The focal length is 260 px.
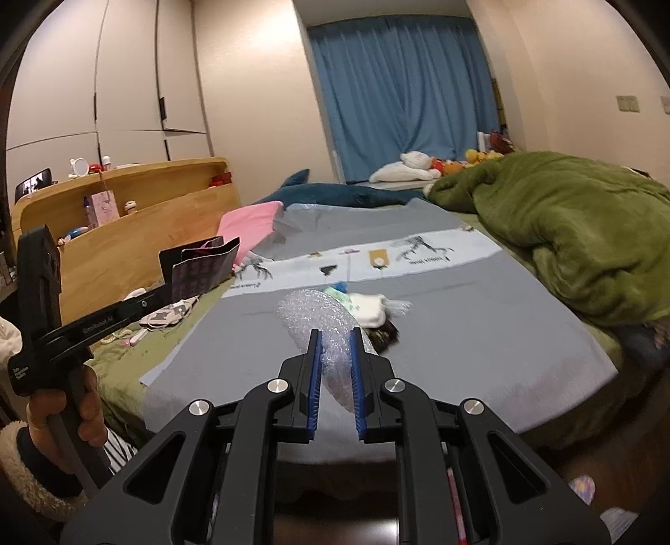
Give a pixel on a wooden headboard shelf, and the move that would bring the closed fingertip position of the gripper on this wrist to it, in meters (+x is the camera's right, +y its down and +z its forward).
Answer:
(126, 222), offset (-0.774, -0.230, 0.576)

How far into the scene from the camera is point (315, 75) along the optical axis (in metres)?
1.451

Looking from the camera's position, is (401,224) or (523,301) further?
(401,224)

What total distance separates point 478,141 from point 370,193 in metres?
1.226

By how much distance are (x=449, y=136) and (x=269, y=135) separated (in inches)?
56.66

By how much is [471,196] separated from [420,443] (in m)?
1.219

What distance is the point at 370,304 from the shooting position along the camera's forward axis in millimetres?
477

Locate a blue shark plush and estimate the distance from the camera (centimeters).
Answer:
[331, 195], 141.5 centimeters

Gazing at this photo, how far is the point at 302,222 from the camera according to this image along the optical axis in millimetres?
1347

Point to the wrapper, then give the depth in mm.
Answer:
(307,317), 142 mm

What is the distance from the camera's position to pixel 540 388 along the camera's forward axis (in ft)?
0.827

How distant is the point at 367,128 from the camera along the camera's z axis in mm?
1951

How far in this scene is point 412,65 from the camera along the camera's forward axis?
162.9cm

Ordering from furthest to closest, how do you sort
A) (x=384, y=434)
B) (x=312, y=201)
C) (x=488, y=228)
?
1. (x=312, y=201)
2. (x=488, y=228)
3. (x=384, y=434)

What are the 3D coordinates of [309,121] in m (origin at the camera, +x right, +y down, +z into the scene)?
(-0.160, -0.963, 1.408)

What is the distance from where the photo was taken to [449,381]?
328mm

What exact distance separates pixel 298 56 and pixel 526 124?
163.2 centimetres

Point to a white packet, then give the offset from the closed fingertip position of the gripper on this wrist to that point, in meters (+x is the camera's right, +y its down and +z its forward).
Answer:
[369,308], offset (0.062, 0.026, 0.342)

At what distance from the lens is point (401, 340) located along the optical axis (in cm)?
44.4

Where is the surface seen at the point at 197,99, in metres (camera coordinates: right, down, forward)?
(-0.949, -1.203, 1.273)

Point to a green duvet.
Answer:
(565, 235)

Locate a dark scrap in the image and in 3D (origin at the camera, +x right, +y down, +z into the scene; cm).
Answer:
(387, 336), at (9.2, 10.5, 43.1)

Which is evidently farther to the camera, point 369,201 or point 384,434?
point 369,201
